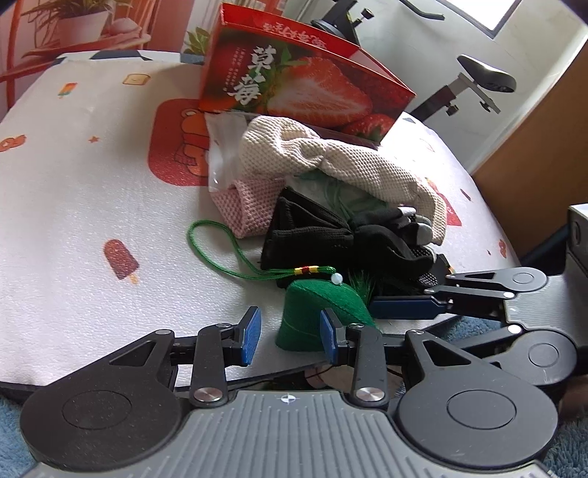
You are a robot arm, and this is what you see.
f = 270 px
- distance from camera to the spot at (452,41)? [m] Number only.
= 0.805
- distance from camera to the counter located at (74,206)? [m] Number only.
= 0.189
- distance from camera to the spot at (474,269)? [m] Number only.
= 0.380
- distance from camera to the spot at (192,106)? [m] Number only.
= 0.328
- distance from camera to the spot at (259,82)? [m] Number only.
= 0.307
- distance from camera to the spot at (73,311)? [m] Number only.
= 0.150
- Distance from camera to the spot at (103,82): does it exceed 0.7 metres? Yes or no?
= No.
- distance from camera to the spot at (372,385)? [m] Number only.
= 0.064
